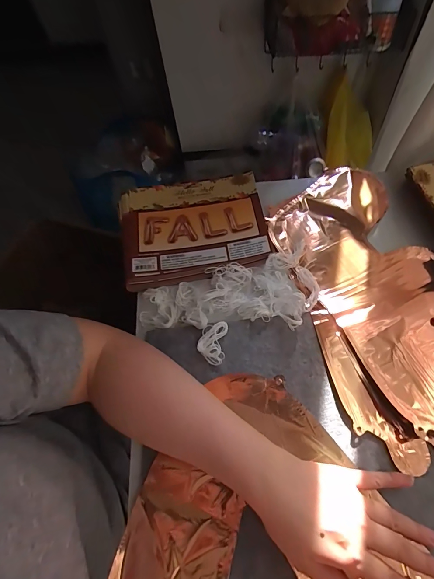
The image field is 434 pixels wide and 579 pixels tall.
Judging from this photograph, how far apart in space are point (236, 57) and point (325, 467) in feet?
3.516

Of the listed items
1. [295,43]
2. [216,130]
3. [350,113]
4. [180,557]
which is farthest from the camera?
[216,130]

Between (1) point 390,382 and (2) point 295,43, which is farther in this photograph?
(2) point 295,43

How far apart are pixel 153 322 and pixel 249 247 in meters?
0.165

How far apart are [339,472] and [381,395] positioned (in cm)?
10.2

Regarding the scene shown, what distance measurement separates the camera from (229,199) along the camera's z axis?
19.62 inches

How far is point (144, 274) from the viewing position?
0.441 meters

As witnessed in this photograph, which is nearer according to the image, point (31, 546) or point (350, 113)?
point (31, 546)

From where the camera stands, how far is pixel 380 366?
34.4cm

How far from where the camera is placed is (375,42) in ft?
2.410

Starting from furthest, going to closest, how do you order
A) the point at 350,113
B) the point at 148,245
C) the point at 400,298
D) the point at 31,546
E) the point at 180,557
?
the point at 350,113, the point at 148,245, the point at 400,298, the point at 180,557, the point at 31,546

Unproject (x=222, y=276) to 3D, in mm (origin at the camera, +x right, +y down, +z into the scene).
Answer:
(11, -15, 436)

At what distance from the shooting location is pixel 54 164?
1.608 m

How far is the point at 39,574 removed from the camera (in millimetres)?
242

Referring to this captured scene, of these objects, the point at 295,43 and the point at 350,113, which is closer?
the point at 295,43

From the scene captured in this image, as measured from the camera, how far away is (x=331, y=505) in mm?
252

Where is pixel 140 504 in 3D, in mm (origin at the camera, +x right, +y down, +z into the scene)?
(-74, 217, 309)

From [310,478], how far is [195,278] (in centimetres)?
28.3

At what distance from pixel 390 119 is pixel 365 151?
276 mm

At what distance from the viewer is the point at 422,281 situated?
1.322ft

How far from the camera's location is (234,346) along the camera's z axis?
0.379 meters

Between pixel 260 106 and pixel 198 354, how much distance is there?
3.133 ft

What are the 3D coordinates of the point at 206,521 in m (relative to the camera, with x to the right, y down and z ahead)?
(-0.009, 0.230, 0.295)
